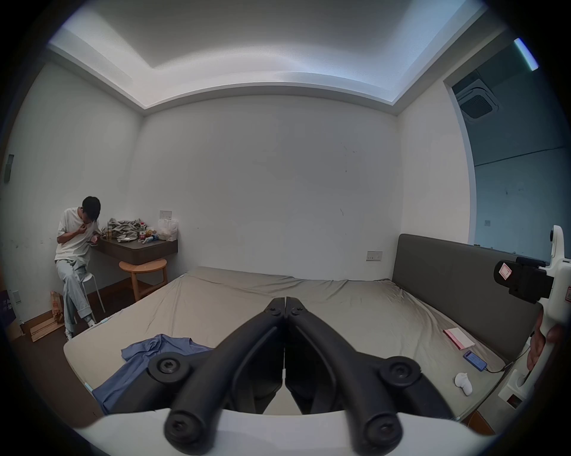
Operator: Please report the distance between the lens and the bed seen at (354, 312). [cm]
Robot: 94.1 centimetres
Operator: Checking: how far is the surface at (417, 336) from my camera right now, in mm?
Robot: 600 millimetres
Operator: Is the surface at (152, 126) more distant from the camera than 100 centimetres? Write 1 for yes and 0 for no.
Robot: 1
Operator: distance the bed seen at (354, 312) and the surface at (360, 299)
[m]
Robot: 0.212 metres
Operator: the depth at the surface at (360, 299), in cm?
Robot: 111.8 centimetres
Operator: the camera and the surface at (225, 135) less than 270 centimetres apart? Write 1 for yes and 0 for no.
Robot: 1
